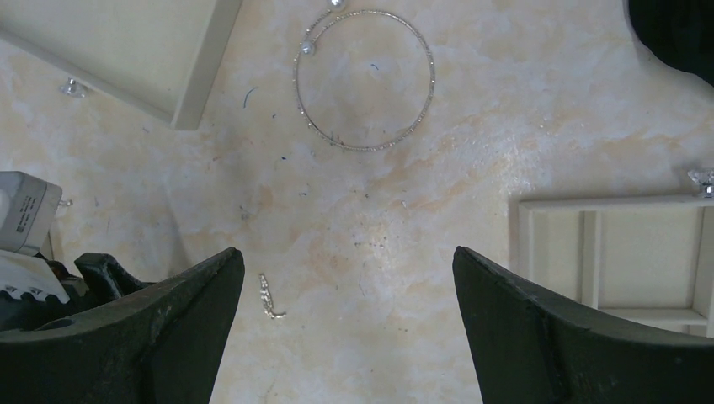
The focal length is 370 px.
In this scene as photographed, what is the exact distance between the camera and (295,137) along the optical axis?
0.983 feet

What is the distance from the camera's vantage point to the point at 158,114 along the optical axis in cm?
30.1

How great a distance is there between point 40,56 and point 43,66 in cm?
2.2

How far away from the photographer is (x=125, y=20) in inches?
12.20

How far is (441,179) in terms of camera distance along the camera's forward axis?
283 millimetres

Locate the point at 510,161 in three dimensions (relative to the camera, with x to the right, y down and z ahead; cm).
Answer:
(11.4, -3.2, 27.1)

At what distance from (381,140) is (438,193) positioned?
0.199 feet

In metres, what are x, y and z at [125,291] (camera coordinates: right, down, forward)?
(-0.153, 0.058, 0.239)

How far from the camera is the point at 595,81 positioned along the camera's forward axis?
9.92 inches

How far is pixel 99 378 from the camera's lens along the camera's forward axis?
0.212ft

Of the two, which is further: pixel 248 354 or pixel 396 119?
pixel 248 354

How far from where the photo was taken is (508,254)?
0.28 meters

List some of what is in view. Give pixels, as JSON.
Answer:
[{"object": "silver hoop", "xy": [370, 149]}]

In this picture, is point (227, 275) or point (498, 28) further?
point (498, 28)

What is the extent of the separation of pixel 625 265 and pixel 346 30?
27.2 cm

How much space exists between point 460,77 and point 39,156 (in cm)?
39.6

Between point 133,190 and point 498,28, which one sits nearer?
point 498,28

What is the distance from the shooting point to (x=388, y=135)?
0.935 feet
